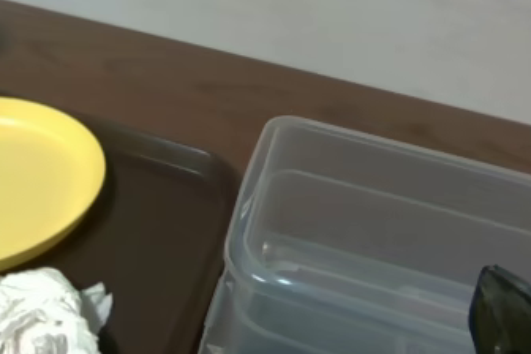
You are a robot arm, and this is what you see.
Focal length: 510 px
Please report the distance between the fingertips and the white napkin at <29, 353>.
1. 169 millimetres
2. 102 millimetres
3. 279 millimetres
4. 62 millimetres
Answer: 1
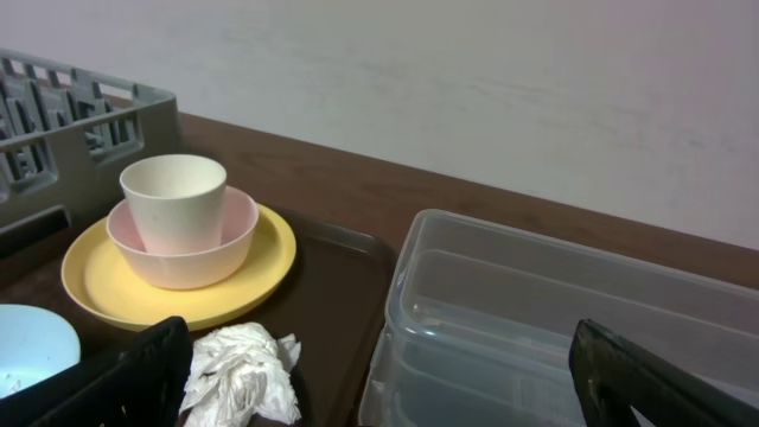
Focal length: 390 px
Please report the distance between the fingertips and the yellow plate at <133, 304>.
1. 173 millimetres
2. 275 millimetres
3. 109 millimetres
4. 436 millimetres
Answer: 2
